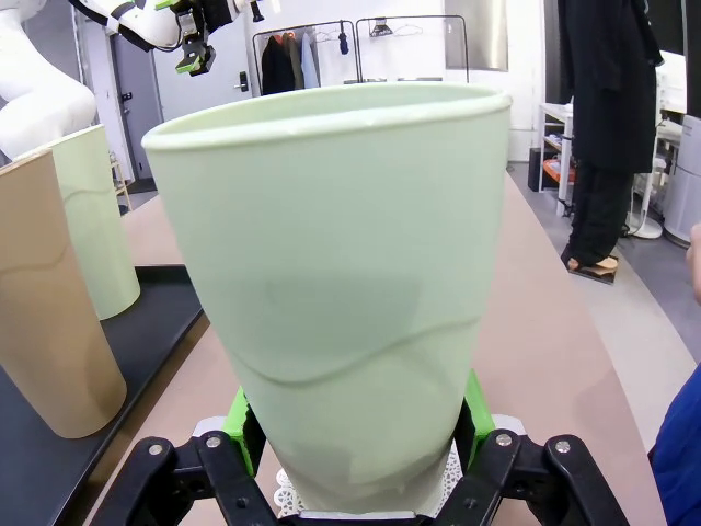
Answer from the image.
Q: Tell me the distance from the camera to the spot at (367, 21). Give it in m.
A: Around 3.118 m.
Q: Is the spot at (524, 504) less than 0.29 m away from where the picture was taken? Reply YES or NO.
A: YES.
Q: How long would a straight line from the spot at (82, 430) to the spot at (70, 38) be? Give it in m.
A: It's about 3.726 m.
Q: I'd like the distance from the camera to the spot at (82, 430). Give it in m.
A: 0.183 m.
